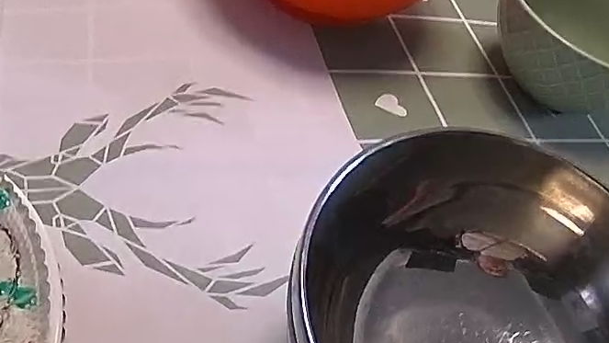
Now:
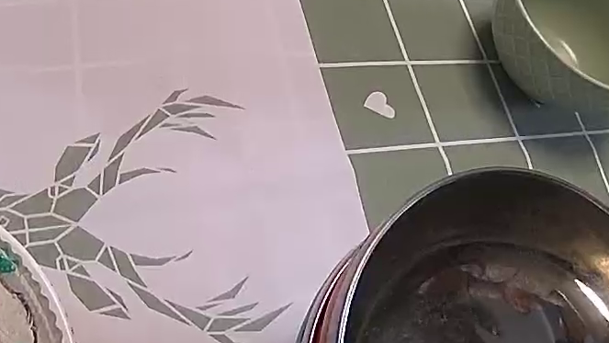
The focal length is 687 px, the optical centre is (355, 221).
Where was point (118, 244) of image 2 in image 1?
[119, 207]
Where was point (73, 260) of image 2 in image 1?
[70, 219]
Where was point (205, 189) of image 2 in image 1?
[211, 166]
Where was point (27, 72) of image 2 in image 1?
[41, 63]
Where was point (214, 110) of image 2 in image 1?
[223, 101]
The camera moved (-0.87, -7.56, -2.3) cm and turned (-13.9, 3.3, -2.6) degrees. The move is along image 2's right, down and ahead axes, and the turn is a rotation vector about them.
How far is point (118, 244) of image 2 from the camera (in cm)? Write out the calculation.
Match in image 1: (119, 207)
Lens distortion: too large to triangulate
Depth ≈ 25.3 cm
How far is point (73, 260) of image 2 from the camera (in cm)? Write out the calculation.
Match in image 1: (70, 219)
Lens distortion: too large to triangulate
Depth ≈ 24.4 cm
